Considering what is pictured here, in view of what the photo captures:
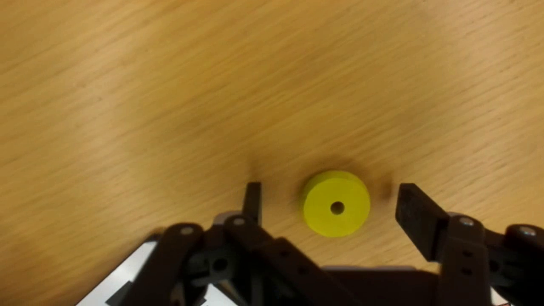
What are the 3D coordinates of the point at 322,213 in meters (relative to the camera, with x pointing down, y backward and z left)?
(0.029, -0.158, -0.025)

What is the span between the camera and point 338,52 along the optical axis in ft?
0.47

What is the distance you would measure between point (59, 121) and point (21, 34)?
0.04m

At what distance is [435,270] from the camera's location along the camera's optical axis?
0.607 feet

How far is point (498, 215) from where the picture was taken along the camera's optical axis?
17.5cm

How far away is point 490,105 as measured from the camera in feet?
0.51

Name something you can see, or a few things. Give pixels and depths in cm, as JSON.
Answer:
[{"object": "yellow circle", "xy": [322, 219], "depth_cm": 15.9}]

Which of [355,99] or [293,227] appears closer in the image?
[355,99]

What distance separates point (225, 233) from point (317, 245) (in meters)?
0.08

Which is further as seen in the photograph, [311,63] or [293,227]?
[293,227]

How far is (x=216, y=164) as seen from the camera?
160 mm

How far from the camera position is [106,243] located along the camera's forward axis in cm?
17.2

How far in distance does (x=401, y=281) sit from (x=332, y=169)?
0.08 metres

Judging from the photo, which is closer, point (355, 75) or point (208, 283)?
point (208, 283)

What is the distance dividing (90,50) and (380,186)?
0.16 meters

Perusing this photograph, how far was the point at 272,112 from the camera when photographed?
0.500ft

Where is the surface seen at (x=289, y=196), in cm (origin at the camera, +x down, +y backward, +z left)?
(2.2, -16.7, -0.9)

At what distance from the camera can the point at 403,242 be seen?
179mm
